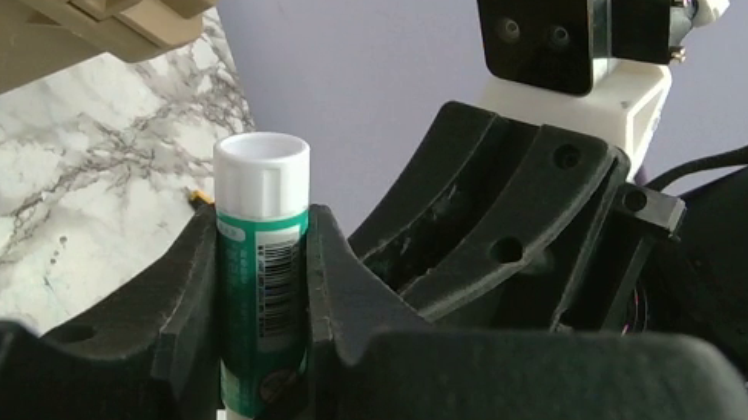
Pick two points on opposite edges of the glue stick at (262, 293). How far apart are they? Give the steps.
Real size ≈ 1.3 cm
Opposite edges: (221, 293), (302, 293)
Size in pixels = 302 - 221 = 81 px
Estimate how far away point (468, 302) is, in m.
0.154
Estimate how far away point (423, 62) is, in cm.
73.8
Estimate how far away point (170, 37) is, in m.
0.327
